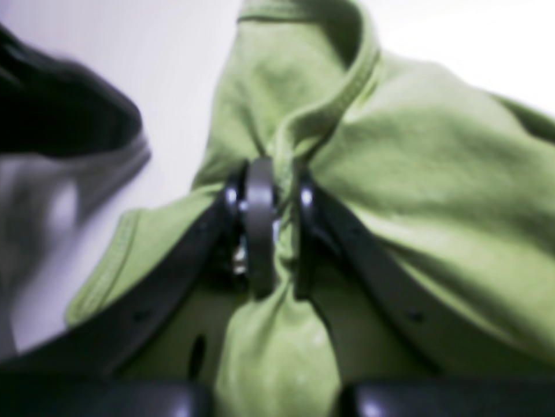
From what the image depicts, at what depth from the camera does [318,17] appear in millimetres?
129

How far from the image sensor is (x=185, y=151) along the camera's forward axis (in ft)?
0.486

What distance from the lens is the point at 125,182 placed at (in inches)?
6.22

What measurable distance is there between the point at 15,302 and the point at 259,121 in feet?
0.544

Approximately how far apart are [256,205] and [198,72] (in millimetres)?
93

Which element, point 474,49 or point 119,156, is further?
point 119,156

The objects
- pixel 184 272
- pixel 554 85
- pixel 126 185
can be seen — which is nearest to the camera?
pixel 184 272

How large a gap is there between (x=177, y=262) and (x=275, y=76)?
0.089m

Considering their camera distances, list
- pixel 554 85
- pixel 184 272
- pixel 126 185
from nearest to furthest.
pixel 184 272 → pixel 554 85 → pixel 126 185

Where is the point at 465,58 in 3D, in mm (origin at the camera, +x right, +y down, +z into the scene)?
(67, -53, 112)

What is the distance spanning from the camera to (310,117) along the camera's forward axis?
119 mm

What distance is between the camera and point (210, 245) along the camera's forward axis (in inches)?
3.17

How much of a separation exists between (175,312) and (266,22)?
12.3 centimetres

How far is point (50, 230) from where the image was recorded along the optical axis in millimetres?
171

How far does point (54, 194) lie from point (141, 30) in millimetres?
102

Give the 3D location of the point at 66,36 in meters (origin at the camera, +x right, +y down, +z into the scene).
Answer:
(-0.133, -0.108, 0.199)

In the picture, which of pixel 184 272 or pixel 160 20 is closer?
pixel 184 272

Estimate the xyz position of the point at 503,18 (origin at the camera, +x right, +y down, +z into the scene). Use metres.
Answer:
(0.079, -0.067, 0.110)

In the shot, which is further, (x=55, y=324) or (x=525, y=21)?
(x=55, y=324)

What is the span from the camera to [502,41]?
0.108 m

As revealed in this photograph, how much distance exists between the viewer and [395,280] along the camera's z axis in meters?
0.067

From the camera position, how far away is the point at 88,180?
168mm

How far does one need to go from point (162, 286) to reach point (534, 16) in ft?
0.475
